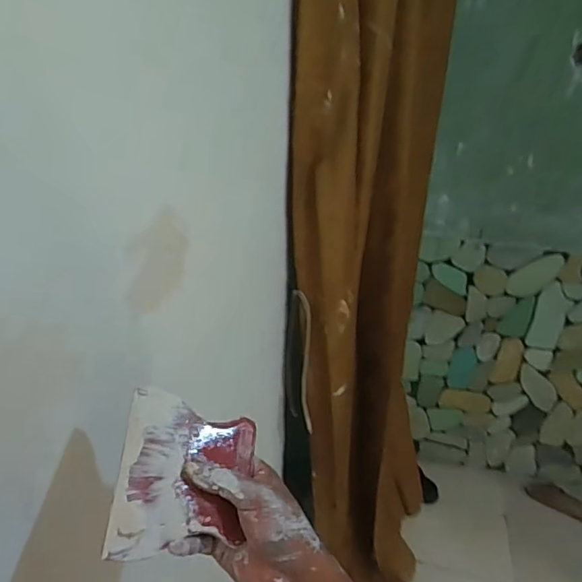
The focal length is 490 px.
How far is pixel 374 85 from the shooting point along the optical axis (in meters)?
0.76

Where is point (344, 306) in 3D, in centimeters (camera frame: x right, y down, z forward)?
(9.4, 2.8, 86.0)

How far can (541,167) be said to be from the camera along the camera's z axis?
4.508ft

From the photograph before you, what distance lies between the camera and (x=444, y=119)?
144.6 cm

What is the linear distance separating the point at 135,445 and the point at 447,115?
4.483 feet

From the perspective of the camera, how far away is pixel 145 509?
0.36m

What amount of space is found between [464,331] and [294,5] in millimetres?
1375

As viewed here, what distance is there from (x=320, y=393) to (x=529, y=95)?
1027 millimetres

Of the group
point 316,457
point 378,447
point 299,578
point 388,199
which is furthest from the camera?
point 378,447

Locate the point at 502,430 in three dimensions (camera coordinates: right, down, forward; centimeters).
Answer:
(84.4, 55.6, 195.4)

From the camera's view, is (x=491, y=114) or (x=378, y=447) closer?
(x=378, y=447)

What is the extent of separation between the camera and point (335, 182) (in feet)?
2.53

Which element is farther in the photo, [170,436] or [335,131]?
[335,131]

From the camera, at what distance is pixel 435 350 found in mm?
1835

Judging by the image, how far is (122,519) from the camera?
0.35 metres

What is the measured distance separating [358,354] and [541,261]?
0.76m

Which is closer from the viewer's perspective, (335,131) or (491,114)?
(335,131)

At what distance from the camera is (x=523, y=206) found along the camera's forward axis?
56.89 inches

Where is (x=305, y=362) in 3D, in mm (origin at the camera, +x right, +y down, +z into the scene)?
(27, 133, 906)

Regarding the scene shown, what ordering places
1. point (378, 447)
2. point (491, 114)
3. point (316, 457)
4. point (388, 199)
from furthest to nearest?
point (491, 114)
point (378, 447)
point (316, 457)
point (388, 199)

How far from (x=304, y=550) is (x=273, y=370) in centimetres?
58.7

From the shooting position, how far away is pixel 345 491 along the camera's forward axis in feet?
4.21

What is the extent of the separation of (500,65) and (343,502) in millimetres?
1247
